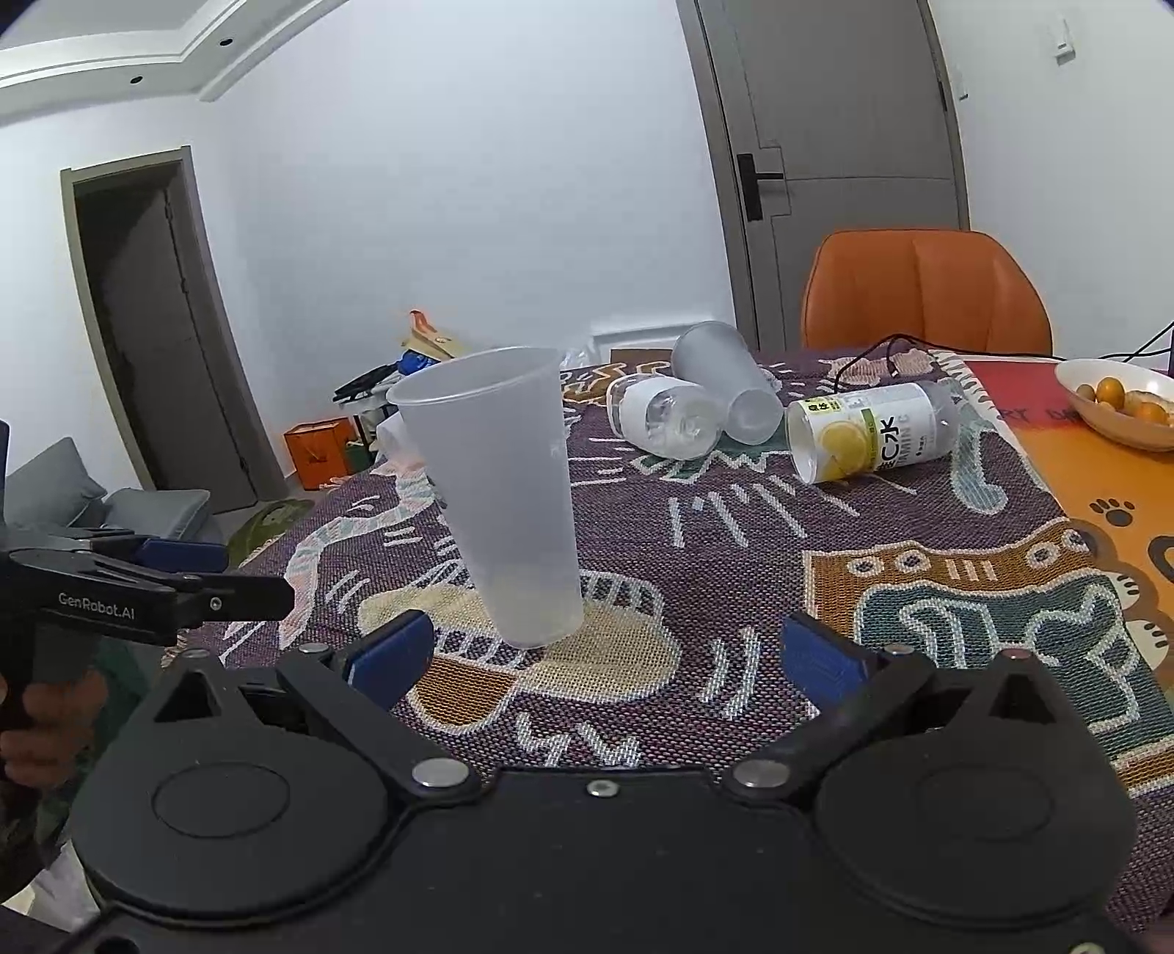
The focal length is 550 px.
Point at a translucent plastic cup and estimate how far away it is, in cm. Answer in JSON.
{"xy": [483, 419], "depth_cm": 22.6}
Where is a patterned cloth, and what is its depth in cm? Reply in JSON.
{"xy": [955, 558], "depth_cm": 27.9}
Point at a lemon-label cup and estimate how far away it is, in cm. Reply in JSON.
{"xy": [878, 428], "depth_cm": 35.1}
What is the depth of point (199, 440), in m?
2.515
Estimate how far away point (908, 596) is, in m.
0.260
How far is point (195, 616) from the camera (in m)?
0.157
